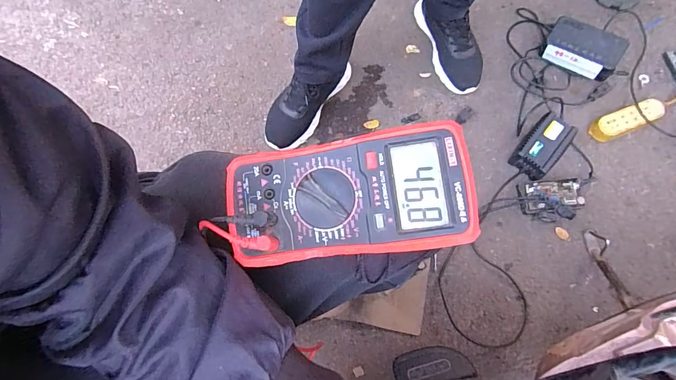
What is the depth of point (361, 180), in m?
0.269
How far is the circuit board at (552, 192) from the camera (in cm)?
84.1
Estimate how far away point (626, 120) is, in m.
0.881
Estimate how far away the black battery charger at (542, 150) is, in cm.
86.0
